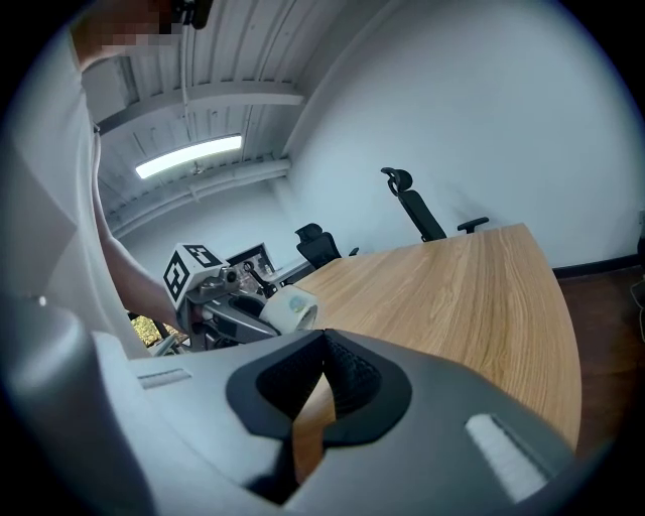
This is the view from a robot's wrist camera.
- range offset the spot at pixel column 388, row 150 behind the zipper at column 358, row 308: Not found
